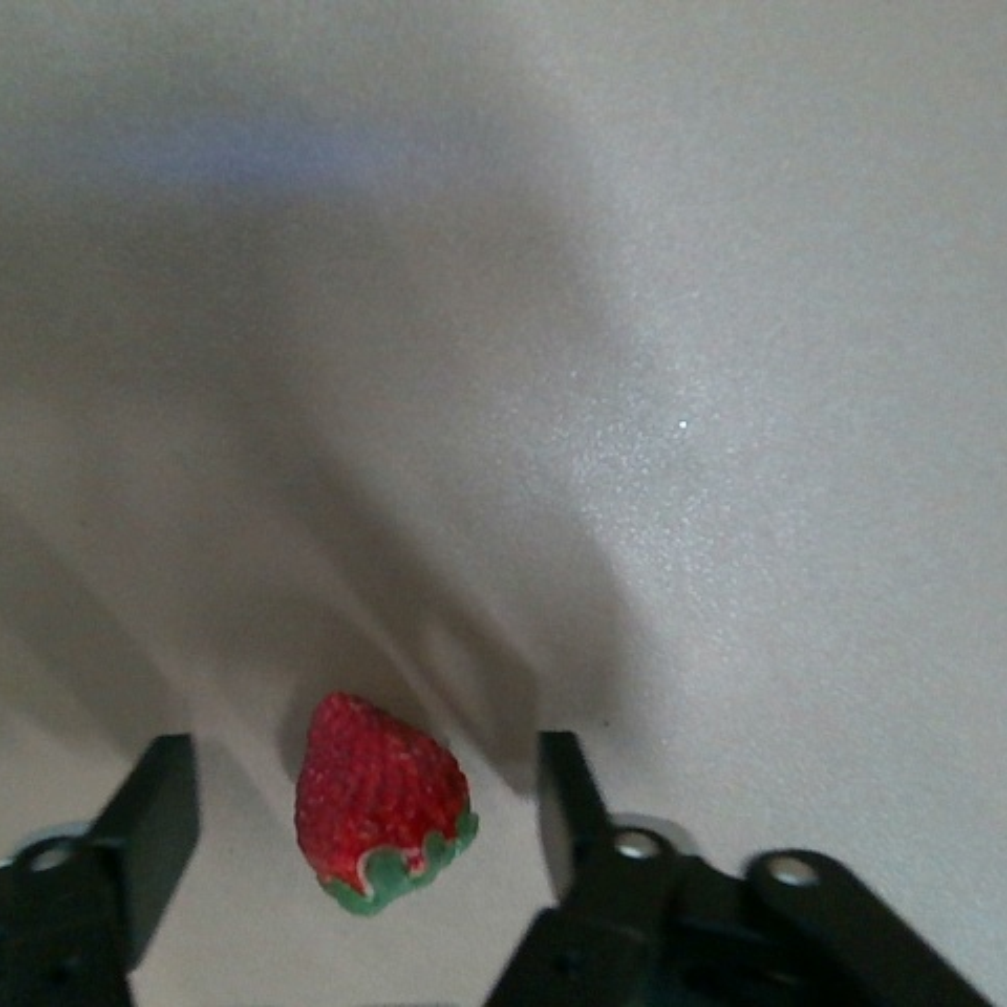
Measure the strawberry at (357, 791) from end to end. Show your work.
Actual size ~ 3.3 cm
Edges: (306, 740), (437, 871)
Size in pixels = sqrt((437 - 306)**2 + (871 - 740)**2) = 185 px
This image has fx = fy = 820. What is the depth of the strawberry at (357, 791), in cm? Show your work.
Depth = focal length * actual size / size in pixels = 820 * 3.3 / 185 = 14.6 cm
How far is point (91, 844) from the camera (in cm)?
11.5
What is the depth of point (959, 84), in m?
0.127
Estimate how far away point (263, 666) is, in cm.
15.1
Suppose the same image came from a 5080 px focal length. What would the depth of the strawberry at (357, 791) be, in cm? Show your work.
Depth = focal length * actual size / size in pixels = 5080 * 3.3 / 185 = 90.6 cm
